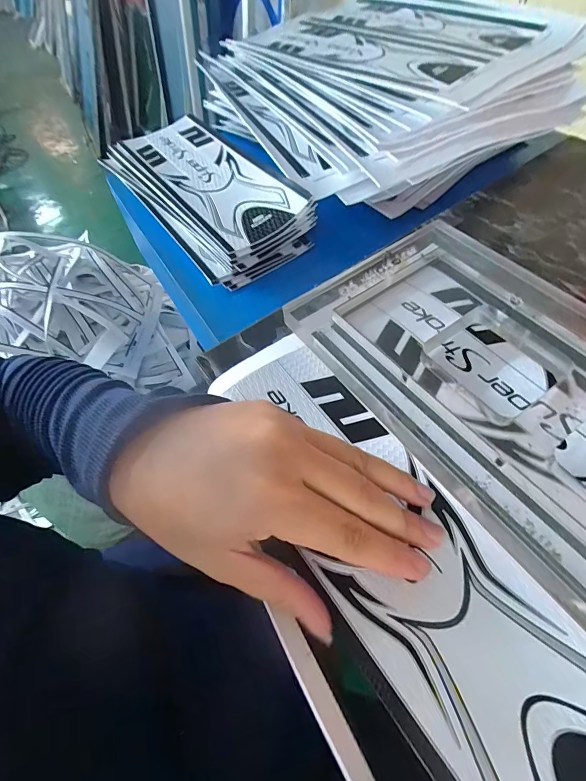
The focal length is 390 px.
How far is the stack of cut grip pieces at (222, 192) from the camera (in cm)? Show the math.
Endpoints: (155, 130), (280, 265)
True span ≈ 19.5 cm
Apparent span = sqrt((280 - 155)^2 + (265 - 130)^2) = 184 px
Depth = focal length * true span / apparent span = 390 * 19.5 / 184 = 41.3 cm
